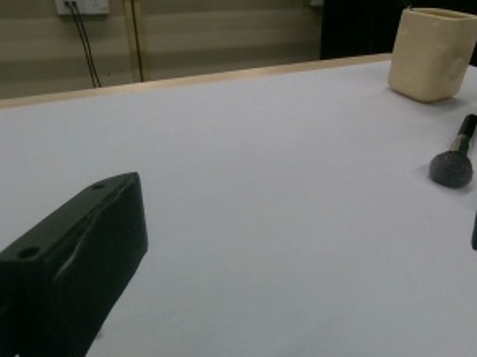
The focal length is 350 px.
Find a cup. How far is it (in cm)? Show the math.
Location: (432, 54)
Opposite edges: (395, 45), (467, 63)
Apparent span = √((467 − 395)² + (63 − 45)²) = 74 px
True span ≈ 9.6 cm
Distance = focal length × true span ÷ apparent span = 350 × 9.6 ÷ 74 = 45.4 cm
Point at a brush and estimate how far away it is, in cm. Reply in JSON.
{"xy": [453, 158], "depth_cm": 29.6}
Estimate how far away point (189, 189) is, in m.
0.275
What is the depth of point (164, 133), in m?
0.351
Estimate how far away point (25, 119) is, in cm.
35.8
